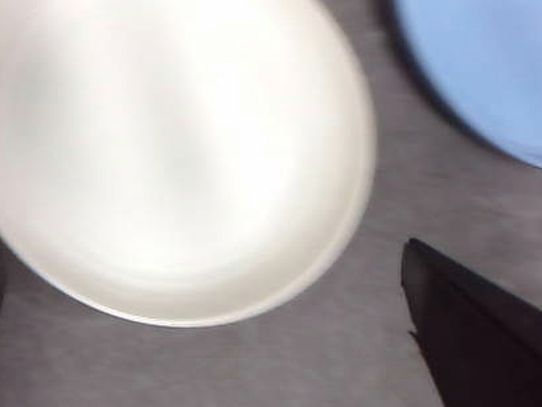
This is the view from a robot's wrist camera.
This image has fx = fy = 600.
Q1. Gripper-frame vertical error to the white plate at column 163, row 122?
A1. 4.0 centimetres down

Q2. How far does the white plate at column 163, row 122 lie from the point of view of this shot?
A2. Approximately 30.8 centimetres

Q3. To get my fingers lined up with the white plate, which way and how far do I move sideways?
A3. 2.3 centimetres left

